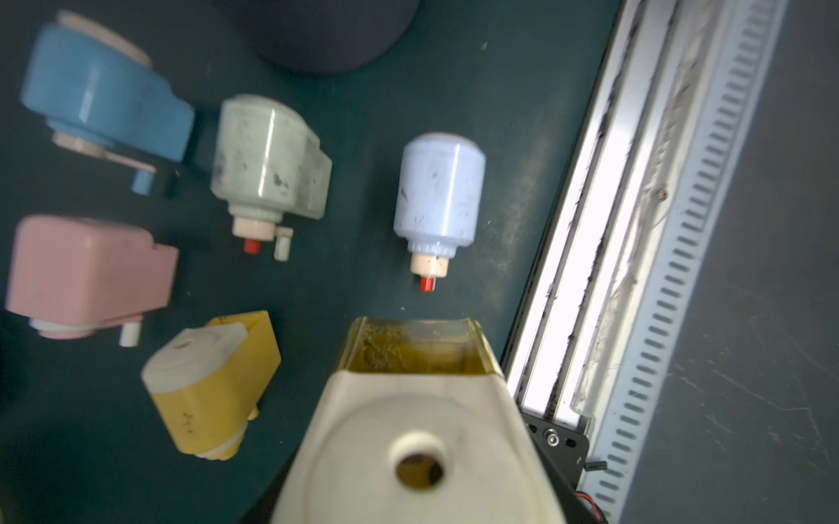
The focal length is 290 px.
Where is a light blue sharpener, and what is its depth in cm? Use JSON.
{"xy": [106, 102], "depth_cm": 19.9}
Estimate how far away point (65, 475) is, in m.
0.269
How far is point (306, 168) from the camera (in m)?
0.207
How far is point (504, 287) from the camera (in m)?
0.261
